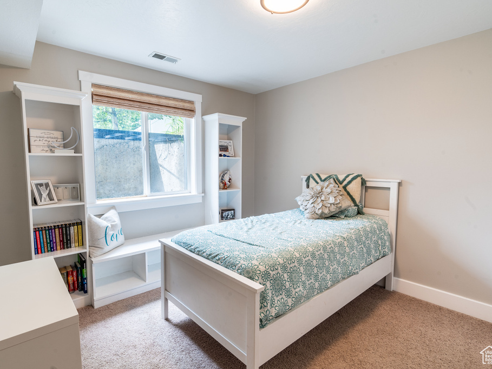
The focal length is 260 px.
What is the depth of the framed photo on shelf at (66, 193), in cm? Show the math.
Opposite edges: (55, 192), (80, 191)
Actual size ≈ 23.1 cm
Size in the image = √((80 - 55)² + (192 - 191)²) = 25 px
Depth = focal length × actual size / size in the image = 260 × 23.1 / 25 = 240.2 cm
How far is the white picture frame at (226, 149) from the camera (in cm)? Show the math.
Opposite edges: (226, 140), (226, 157)
Actual size ≈ 23.1 cm
Size in the image = 157 - 140 = 17 px
Depth = focal length × actual size / size in the image = 260 × 23.1 / 17 = 353.3 cm
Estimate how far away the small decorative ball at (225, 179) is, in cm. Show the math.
Opposite edges: (226, 170), (225, 189)
Actual size ≈ 26.2 cm
Size in the image = √((226 - 225)² + (189 - 170)²) = 19 px
Depth = focal length × actual size / size in the image = 260 × 26.2 / 19 = 358.5 cm
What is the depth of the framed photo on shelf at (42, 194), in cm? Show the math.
Opposite edges: (41, 180), (46, 204)
Actual size ≈ 21.1 cm
Size in the image = √((46 - 41)² + (204 - 180)²) = 25 px
Depth = focal length × actual size / size in the image = 260 × 21.1 / 25 = 219.4 cm
